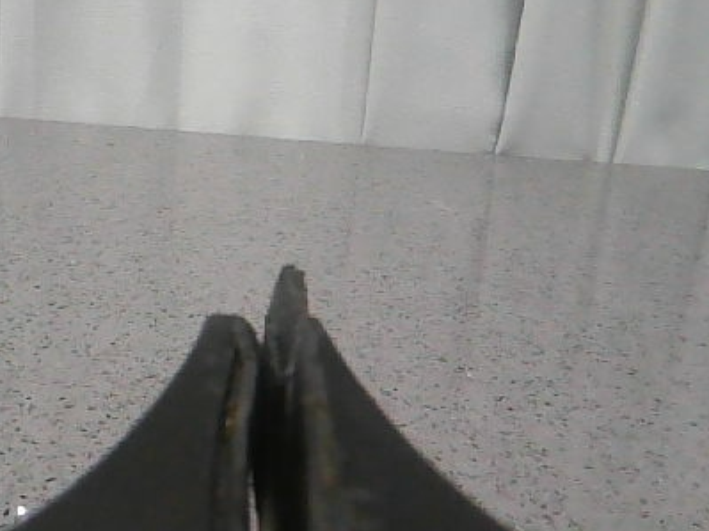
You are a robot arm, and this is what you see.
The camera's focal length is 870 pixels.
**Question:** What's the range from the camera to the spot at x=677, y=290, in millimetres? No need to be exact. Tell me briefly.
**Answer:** About 501 mm from the camera.

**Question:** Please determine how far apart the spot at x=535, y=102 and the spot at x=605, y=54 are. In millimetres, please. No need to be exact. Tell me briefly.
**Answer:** Roughly 67 mm in a straight line.

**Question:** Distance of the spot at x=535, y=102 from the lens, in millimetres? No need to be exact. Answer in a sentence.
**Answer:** It's roughly 751 mm from the lens.

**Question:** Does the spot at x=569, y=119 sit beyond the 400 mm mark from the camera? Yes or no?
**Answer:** yes

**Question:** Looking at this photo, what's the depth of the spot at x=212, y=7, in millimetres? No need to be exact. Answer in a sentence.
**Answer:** Its depth is about 699 mm.

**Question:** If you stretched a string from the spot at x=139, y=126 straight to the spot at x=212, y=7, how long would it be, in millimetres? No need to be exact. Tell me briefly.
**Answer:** Somewhere around 123 mm.

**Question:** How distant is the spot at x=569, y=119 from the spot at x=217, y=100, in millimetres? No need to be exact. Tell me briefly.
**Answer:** roughly 302 mm

